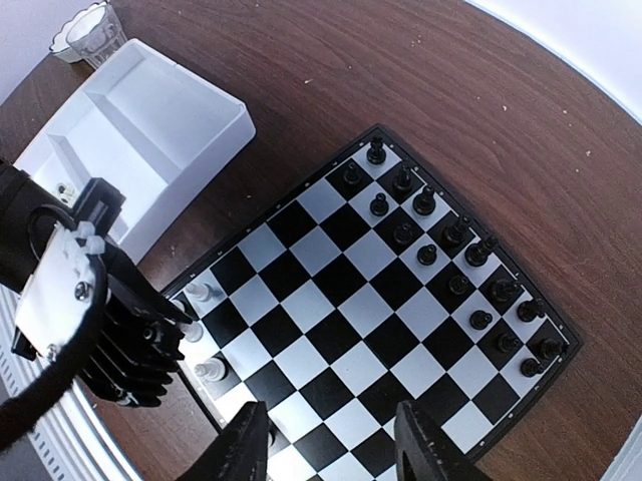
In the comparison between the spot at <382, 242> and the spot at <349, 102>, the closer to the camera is the spot at <382, 242>.
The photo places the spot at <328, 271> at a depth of 270 millimeters.
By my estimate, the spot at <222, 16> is 422 millimeters from the camera.
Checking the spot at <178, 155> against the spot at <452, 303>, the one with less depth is the spot at <452, 303>.
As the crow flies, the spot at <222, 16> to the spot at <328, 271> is 422 millimeters.
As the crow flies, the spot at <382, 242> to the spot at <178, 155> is 235 millimeters.
